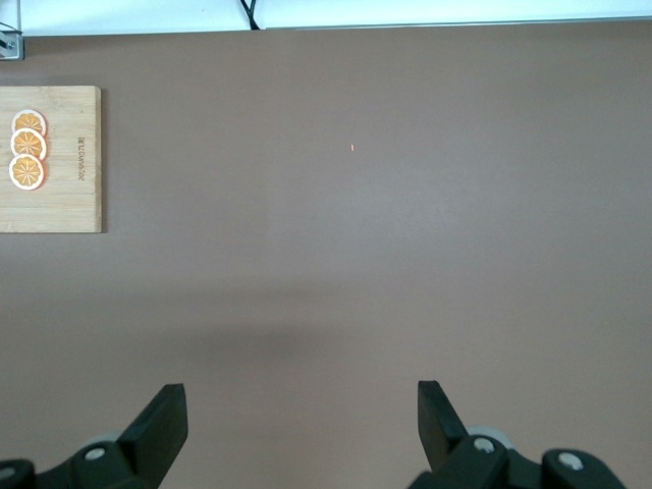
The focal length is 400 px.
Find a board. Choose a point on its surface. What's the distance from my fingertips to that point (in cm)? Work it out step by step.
Where the fingertips would meet: pixel (302, 389), depth ≈ 16.4 cm
Board: pixel (66, 203), depth ≈ 63.7 cm
Forward = object depth − fingertip depth = 63.7 − 16.4 = 47.3 cm
Right of the fingertips ≈ -41.6 cm
Down from the fingertips ≈ -13.0 cm
Distance = √(forward² + right² + down²) = √(47.3² + (-41.6)² + (-13.0)²) = 64.3 cm
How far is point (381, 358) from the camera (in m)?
0.63
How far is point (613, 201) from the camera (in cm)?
61.6
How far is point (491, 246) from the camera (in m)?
0.62
